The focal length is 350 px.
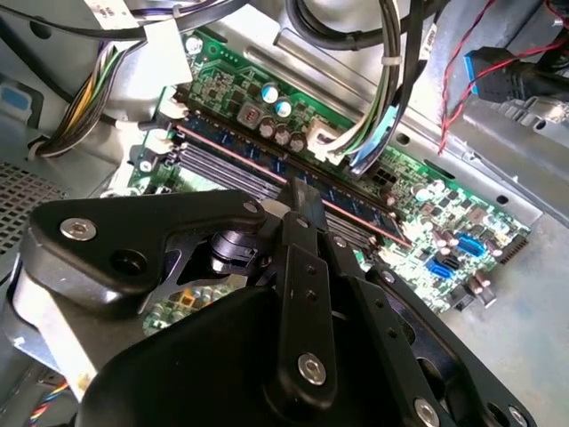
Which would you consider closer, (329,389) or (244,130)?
(329,389)

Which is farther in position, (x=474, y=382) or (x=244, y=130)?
(x=244, y=130)

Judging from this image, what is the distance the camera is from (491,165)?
0.164 metres

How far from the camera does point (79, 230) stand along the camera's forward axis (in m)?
0.070

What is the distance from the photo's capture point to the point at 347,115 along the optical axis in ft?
0.643

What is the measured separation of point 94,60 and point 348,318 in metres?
0.182

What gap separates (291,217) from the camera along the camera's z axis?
12.0 cm

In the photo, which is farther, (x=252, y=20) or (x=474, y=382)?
(x=252, y=20)

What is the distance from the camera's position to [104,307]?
0.065m

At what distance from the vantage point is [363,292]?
0.303ft

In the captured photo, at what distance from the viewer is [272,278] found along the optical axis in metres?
0.097

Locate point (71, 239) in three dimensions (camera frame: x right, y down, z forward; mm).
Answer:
(-41, 5, 67)

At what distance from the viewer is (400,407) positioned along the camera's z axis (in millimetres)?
62

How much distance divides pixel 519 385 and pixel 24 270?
0.826 ft

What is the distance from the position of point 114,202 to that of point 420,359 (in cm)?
9.3

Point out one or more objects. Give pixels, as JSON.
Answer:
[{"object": "ram", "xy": [232, 156]}]

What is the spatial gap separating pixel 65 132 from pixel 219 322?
164mm

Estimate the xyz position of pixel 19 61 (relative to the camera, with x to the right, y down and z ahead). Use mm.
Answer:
(-138, -79, 182)
